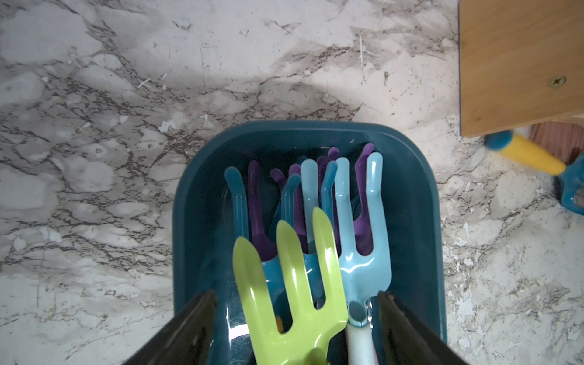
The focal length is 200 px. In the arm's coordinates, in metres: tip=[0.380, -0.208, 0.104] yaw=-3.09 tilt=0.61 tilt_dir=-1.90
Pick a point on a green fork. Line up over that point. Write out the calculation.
Green fork: pixel (299, 346)
Spot straight below the gripper: (282, 279)
Gap right in the picture ≈ 0.009 m
Gap up in the picture ≈ -0.035 m
Picture right, in the arm's axes = (cos(yaw), sin(yaw)) = (cos(-3.09), sin(-3.09)) = (-0.999, -0.052)
Picture up, in the arm's axes = (-sin(yaw), cos(yaw)) = (0.052, -0.999)
Move = gap right × picture right + gap up × picture up = 0.009 × (-0.999, -0.052) + (-0.035) × (0.052, -0.999) = (-0.011, 0.034) m
New position = tip + move = (0.380, -0.208) + (-0.011, 0.034) = (0.369, -0.174) m
Distance to move = √((-0.011)² + 0.034²) = 0.036 m
Lined up to begin with (within 0.02 m)? 0.036 ≥ 0.02, so no
